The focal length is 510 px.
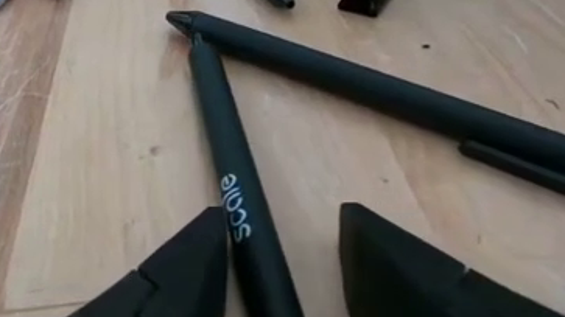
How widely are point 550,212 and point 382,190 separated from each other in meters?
0.037

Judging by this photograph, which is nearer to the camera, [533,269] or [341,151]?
[533,269]

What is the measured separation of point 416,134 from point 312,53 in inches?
1.46

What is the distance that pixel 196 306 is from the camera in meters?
0.066

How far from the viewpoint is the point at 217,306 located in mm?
85

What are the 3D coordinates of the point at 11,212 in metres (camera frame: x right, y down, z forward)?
(-0.061, 0.012, 0.108)

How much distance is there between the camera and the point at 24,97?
136mm

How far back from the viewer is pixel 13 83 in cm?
14.0

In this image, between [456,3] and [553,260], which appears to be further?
[456,3]

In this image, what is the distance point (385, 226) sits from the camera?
0.094m

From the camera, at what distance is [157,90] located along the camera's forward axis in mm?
142

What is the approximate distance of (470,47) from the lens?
0.555ft

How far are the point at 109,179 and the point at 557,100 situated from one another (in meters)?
0.126

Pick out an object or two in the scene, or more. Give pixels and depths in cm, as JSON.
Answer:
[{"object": "black pen", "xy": [240, 219], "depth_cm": 10.1}]

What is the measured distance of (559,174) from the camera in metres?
0.123

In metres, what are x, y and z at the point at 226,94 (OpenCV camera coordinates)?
(-0.015, -0.017, 0.130)

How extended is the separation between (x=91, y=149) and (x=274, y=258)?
0.191 feet

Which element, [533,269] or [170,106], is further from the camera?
[170,106]
